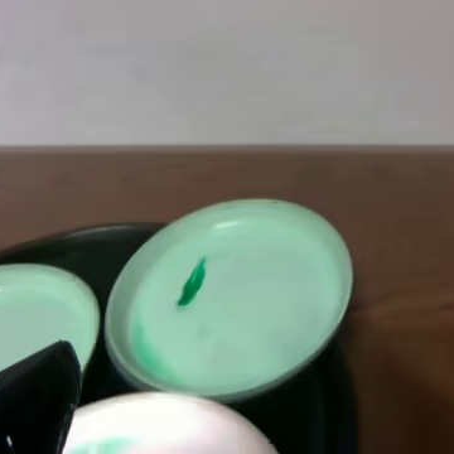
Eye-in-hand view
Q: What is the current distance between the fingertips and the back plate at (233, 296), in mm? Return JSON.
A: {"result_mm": 239}
